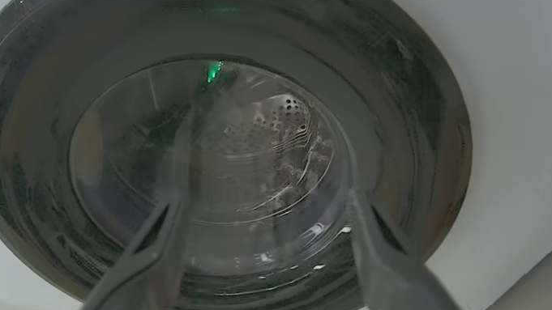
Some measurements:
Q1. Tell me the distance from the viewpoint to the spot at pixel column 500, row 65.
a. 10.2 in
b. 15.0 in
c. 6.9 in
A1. b.

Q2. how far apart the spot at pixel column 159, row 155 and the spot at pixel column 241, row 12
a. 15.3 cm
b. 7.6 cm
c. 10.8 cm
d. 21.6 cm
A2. d.

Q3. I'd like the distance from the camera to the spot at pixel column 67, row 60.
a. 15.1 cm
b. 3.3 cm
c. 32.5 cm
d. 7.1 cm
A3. c.

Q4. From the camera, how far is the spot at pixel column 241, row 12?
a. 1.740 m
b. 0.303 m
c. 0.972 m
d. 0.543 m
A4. b.

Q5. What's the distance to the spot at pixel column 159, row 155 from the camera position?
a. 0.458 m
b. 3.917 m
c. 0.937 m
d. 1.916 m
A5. a.

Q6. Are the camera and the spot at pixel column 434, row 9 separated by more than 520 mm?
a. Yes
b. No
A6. b.

